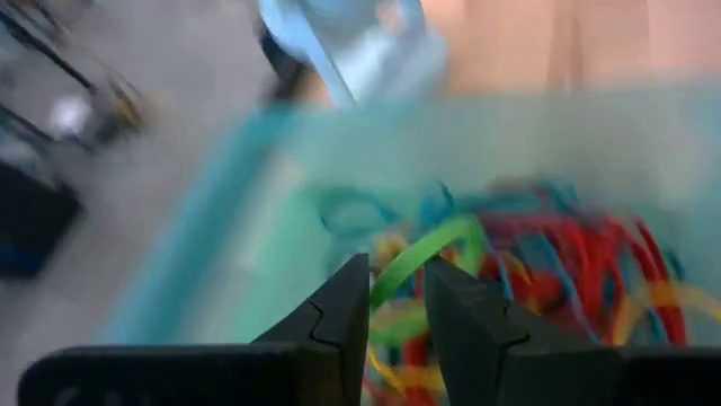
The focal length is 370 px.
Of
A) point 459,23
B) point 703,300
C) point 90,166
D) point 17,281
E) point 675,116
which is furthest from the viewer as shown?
point 90,166

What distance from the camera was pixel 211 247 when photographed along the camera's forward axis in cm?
24.4

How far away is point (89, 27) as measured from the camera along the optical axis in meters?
3.996

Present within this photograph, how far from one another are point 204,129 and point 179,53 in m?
1.159

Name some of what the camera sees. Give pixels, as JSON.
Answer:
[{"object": "green band", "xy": [394, 282]}]

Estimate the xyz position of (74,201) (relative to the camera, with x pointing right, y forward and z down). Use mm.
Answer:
(-1661, 2075, -29)

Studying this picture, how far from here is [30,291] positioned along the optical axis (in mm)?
1880

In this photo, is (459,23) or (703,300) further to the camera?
(459,23)

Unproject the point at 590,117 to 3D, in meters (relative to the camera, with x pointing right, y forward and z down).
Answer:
(0.136, 0.216, -0.053)

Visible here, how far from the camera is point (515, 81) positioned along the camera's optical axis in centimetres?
25.4

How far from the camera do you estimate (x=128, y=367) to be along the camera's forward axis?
0.034 meters

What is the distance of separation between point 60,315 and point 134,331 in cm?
202.7

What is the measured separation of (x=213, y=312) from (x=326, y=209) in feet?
0.337

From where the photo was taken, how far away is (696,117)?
19.2 cm

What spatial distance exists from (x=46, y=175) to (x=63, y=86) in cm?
111.4

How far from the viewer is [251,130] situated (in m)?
0.242

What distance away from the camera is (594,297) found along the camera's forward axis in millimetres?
138

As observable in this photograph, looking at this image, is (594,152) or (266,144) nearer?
(594,152)
